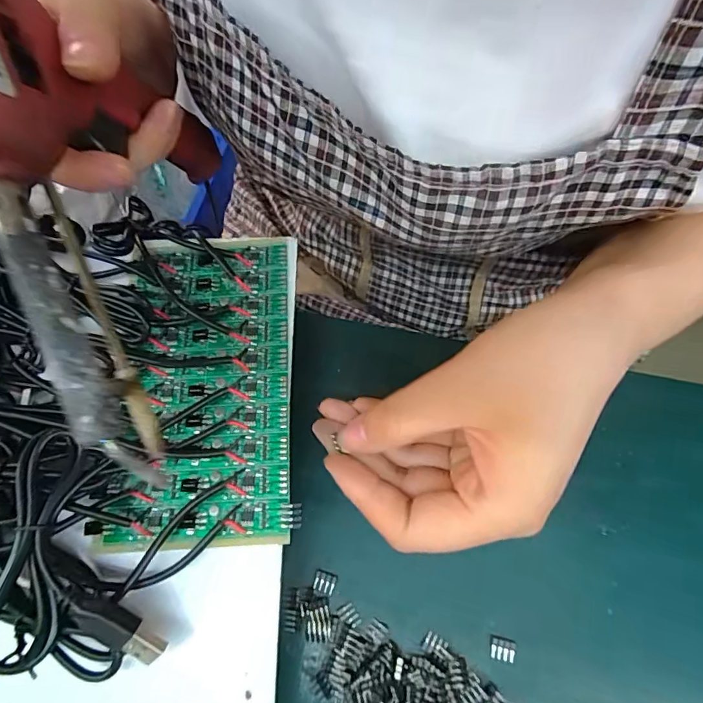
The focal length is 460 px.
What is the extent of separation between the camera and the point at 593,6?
0.429 ft

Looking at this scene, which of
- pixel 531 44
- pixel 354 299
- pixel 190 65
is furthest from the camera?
pixel 354 299

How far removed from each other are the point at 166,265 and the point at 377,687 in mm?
211

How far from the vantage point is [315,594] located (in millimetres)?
203

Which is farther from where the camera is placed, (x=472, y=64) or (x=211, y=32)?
(x=211, y=32)

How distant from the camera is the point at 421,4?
149mm

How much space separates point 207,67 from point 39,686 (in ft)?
0.83

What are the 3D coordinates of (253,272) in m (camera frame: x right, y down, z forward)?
(-0.048, -0.039, 0.223)

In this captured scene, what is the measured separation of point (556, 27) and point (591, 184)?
0.05 m

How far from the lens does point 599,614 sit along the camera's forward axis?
19.6 centimetres

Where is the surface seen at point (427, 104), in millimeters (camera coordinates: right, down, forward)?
(27, -89, 164)

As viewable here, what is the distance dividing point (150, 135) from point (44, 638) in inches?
7.78

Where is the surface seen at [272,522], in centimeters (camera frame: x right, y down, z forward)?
(-3.2, 6.9, 18.2)

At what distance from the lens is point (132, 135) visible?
196 mm

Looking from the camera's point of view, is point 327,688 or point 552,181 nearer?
point 552,181

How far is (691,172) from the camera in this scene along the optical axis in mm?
152

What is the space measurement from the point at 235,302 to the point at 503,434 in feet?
0.45

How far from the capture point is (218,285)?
22.3cm

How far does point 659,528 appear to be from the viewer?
8.38 inches

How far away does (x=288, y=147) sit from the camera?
20.2 cm

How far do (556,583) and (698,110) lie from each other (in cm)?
18.7

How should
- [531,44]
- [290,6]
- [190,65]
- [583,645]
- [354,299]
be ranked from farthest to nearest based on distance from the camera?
[354,299], [190,65], [583,645], [290,6], [531,44]

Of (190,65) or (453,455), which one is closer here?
(453,455)
